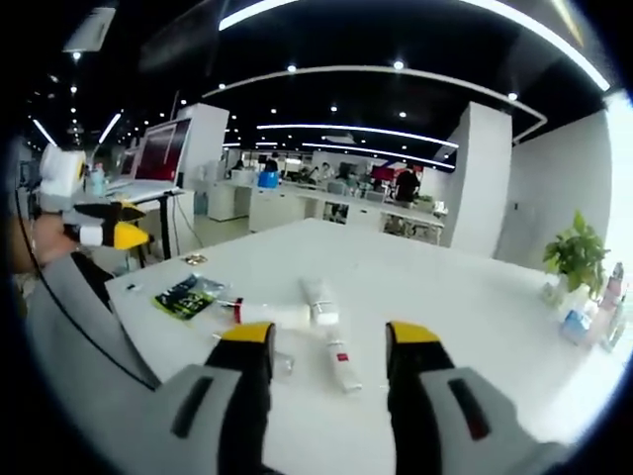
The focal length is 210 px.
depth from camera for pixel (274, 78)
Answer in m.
3.004 m
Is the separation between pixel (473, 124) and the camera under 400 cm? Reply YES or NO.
YES
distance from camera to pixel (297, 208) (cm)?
295.5 cm
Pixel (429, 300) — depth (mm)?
475 mm
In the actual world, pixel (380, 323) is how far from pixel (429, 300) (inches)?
7.5 in
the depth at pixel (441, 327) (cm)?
36.2 cm
